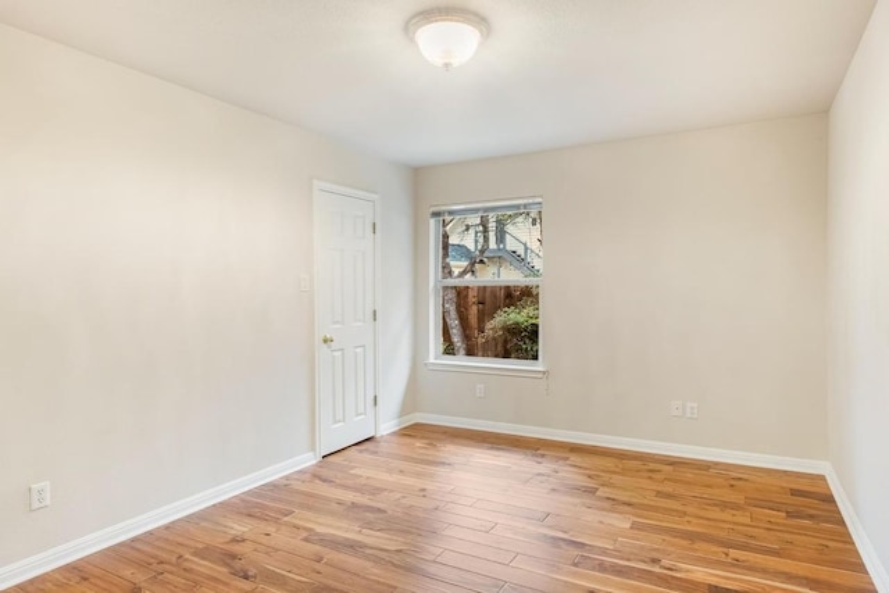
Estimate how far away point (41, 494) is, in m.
2.387
